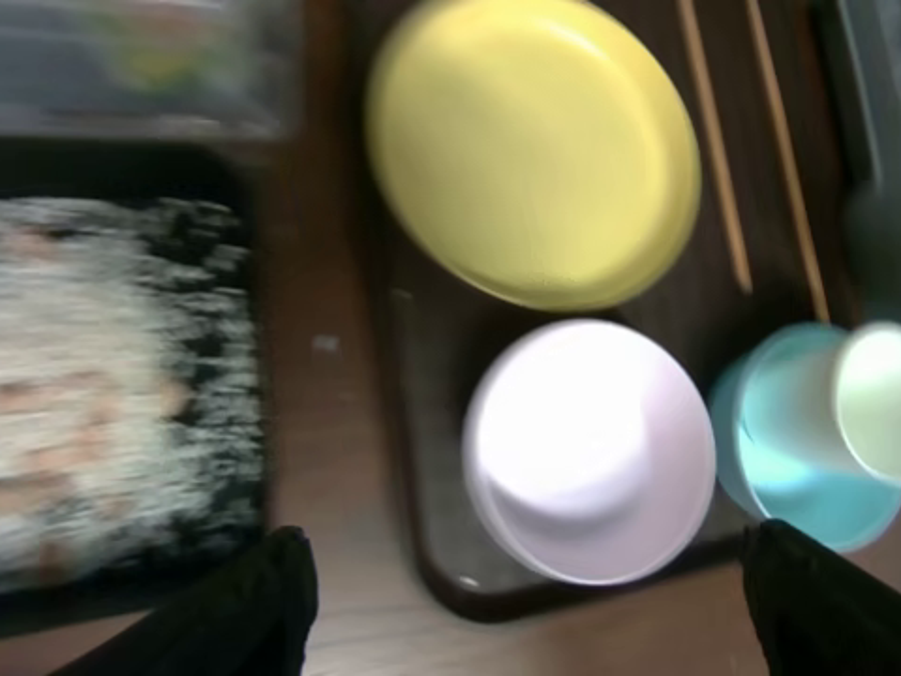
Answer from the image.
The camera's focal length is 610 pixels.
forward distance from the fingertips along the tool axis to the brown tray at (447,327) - 21.7 cm
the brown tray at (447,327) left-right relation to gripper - left
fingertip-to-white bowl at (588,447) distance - 22.5 cm
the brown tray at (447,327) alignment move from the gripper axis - 4.0 cm to the left, 6.2 cm down
